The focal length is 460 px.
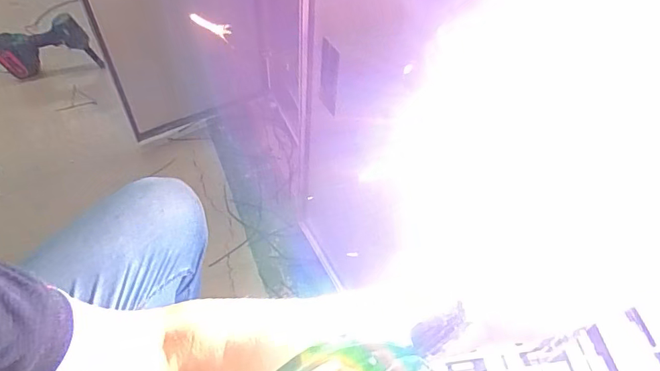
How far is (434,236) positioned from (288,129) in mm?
563

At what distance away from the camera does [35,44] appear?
1469 mm

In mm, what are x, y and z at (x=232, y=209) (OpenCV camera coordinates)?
(-255, 66, 1229)

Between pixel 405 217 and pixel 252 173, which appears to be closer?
pixel 405 217

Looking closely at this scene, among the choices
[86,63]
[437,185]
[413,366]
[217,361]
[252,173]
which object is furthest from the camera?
[86,63]

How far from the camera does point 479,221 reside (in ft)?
3.457

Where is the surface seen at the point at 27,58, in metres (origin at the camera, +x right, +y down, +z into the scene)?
(-0.936, -0.390, 1.493)

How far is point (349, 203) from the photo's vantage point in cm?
120.1

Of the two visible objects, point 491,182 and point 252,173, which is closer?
point 491,182

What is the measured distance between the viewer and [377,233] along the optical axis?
117.4 centimetres

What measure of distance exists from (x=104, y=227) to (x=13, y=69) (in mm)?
1195

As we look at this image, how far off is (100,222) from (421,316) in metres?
0.729

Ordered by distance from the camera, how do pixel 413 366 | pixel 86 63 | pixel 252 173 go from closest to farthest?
pixel 413 366, pixel 252 173, pixel 86 63

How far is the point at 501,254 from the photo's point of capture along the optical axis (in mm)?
1059

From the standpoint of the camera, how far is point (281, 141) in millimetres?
1390

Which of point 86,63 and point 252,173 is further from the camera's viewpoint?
point 86,63

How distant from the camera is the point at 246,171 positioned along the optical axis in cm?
132.0

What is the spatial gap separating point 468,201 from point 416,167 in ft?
0.509

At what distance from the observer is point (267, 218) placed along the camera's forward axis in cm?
121.1

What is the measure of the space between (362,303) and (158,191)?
1.066 ft

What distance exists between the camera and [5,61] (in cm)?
140.6

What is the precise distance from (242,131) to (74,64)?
0.603 metres

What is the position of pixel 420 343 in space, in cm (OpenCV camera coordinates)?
(5.4, 9.4, 26.9)
